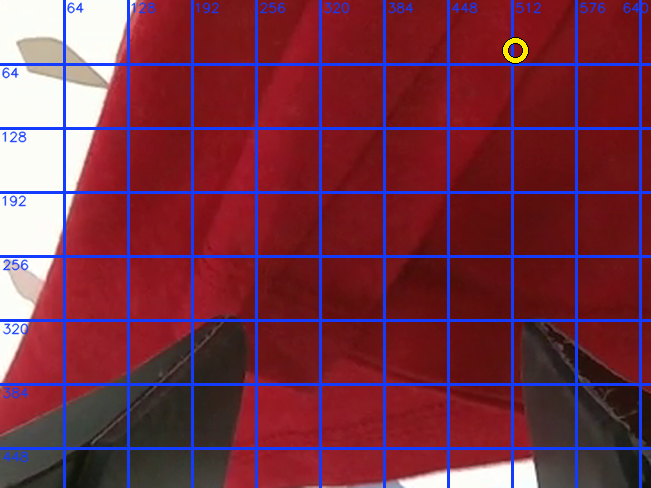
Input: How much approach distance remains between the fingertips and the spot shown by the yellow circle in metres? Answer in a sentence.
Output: It's 0.032 meters.
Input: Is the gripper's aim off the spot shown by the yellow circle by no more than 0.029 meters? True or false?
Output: False.
